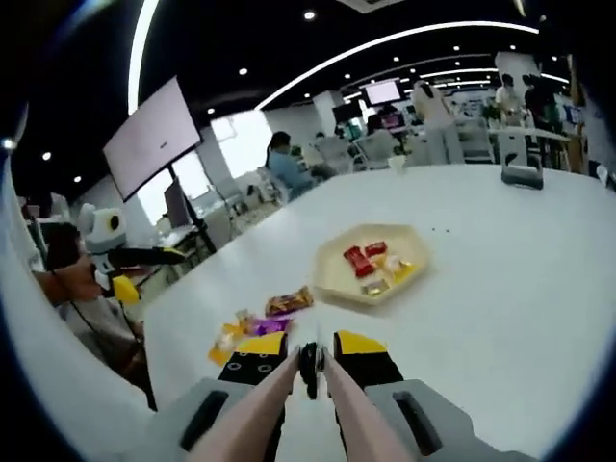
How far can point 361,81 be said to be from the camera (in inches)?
182.72

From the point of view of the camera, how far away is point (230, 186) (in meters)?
4.639

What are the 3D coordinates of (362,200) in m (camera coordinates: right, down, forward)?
(0.170, -0.125, 0.658)

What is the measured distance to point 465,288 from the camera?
0.730 feet

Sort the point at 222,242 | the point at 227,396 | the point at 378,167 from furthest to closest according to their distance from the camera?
the point at 222,242
the point at 378,167
the point at 227,396

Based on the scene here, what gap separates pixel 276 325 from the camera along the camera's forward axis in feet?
0.921

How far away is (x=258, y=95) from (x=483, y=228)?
17.421 feet

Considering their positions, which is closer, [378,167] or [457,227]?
[457,227]

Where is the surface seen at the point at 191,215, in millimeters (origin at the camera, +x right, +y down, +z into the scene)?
(-594, -114, 880)

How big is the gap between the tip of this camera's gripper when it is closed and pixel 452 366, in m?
0.163

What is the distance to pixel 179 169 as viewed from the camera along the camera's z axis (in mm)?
3801

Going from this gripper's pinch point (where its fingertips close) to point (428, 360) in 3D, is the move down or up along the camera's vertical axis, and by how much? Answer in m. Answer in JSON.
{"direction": "down", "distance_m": 0.079}

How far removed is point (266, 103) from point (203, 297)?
567.5 cm

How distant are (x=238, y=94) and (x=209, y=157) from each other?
1667mm

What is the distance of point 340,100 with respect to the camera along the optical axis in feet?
16.856

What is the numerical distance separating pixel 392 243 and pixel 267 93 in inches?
209.48

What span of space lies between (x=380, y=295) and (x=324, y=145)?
2.547 metres

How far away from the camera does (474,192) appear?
0.429m

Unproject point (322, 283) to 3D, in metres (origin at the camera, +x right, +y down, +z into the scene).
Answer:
(0.019, 0.075, 0.332)

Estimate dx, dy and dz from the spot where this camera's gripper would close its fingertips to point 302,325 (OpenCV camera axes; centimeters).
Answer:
(-2.4, 7.6, 15.9)

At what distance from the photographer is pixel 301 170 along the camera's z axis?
1956mm

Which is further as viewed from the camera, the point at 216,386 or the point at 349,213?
the point at 349,213

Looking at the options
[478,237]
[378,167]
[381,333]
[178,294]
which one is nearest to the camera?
[381,333]

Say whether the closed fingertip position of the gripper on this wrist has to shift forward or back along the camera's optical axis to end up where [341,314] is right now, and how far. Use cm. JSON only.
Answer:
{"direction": "forward", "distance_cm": 15.4}

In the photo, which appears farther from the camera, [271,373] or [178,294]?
[178,294]

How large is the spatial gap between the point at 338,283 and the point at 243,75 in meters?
4.365

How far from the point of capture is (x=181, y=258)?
0.956 ft
